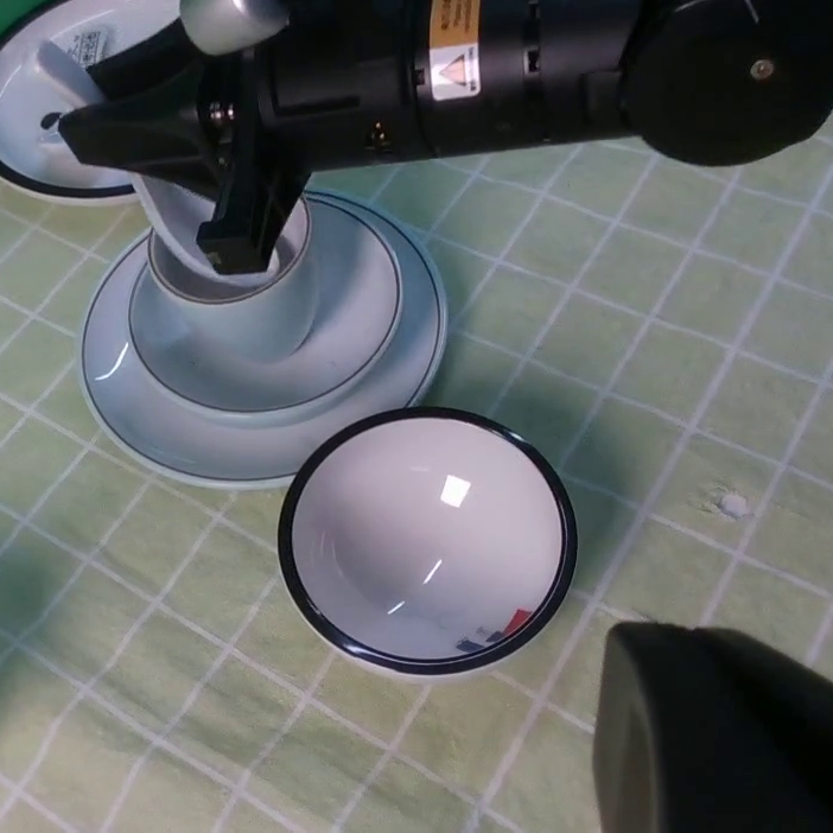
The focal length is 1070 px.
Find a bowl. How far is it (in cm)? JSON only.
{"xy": [427, 532], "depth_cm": 44.4}
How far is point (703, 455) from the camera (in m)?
0.468
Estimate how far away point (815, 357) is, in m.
0.486
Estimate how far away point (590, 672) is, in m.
0.426
